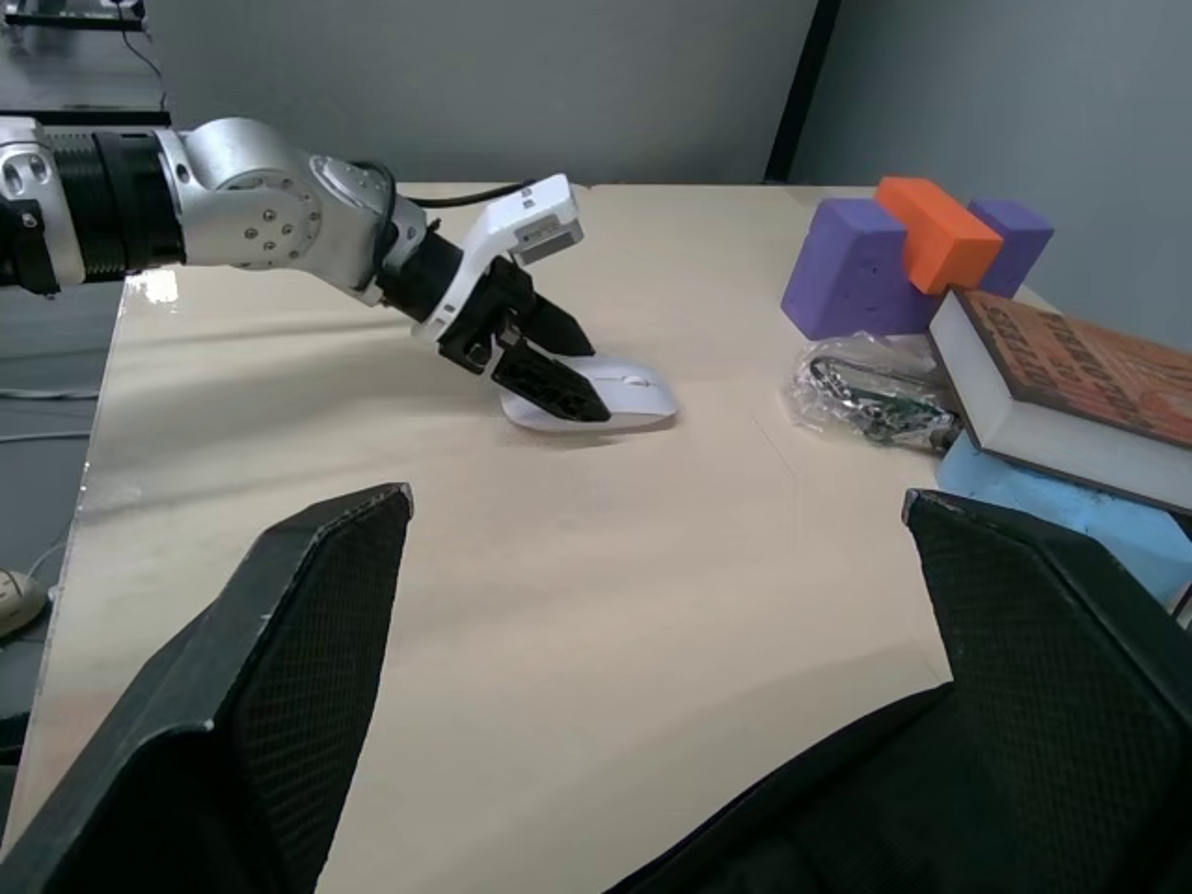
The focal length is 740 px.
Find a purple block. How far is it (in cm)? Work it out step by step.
Pixel: (850, 287)
Edge pixels: (860, 200), (860, 330)
Span in pixels = 330 - 200 = 130 px
Actual span ~ 10.0 cm
Depth = focal length * actual span / span in pixels = 740 * 10.0 / 130 = 56.9 cm
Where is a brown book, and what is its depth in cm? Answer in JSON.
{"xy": [1066, 395], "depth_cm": 42.4}
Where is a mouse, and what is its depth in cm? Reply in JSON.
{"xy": [639, 401], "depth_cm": 45.7}
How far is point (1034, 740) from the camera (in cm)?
7.2
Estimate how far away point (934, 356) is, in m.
0.512
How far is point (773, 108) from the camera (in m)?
0.848
